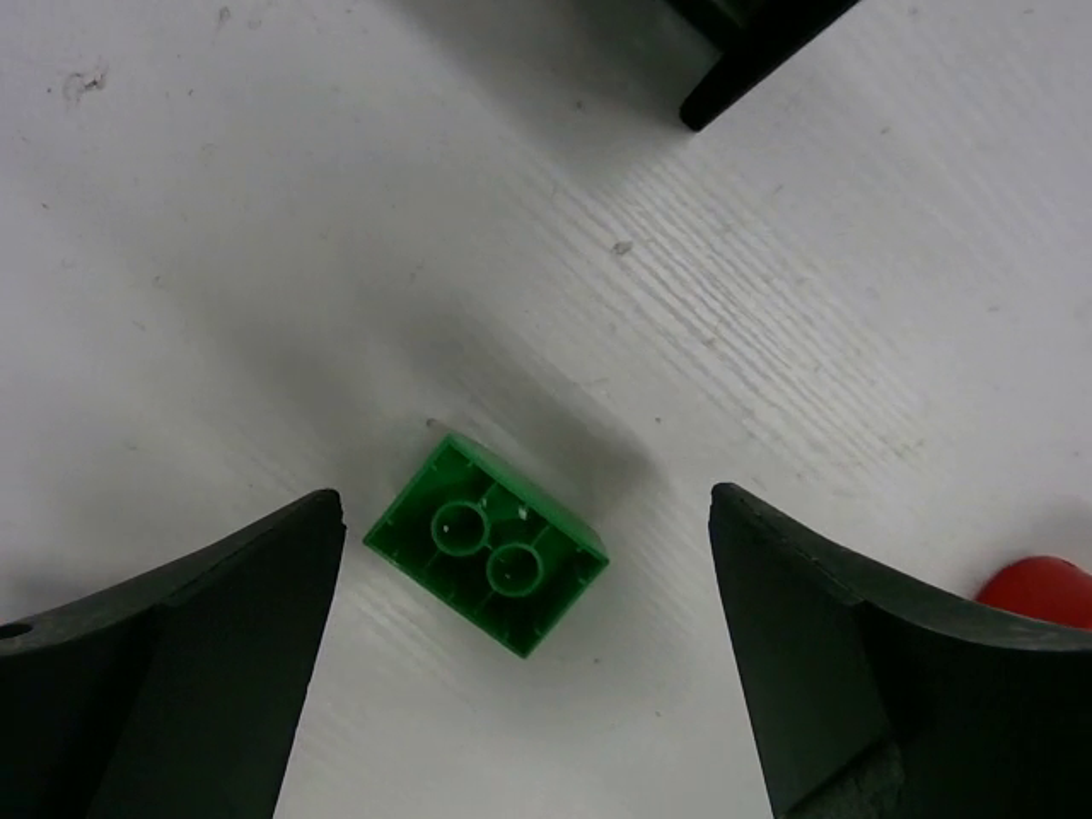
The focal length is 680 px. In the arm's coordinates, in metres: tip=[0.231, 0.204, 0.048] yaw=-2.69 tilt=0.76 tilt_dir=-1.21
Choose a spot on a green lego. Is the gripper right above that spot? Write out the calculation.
Green lego: at (471, 529)
Spot straight below the gripper: (524, 495)
Offset right in the image ~ -0.013 m
Offset up in the image ~ -0.008 m
Image right, in the arm's axes = (cos(yaw), sin(yaw)) = (cos(-2.69), sin(-2.69)) = (-0.900, -0.436)
Image up, in the arm's axes = (-sin(yaw), cos(yaw)) = (0.436, -0.900)
Move = offset right * image right + offset up * image up = -0.013 * (-0.900, -0.436) + (-0.008) * (0.436, -0.900) = (0.008, 0.013) m
Target = tip + move = (0.231, 0.204) + (0.008, 0.013) = (0.239, 0.217) m
Distance to move = sqrt(0.008**2 + 0.013**2) = 0.015 m
Lined up (within 0.02 m)? 0.015 < 0.02, so yes
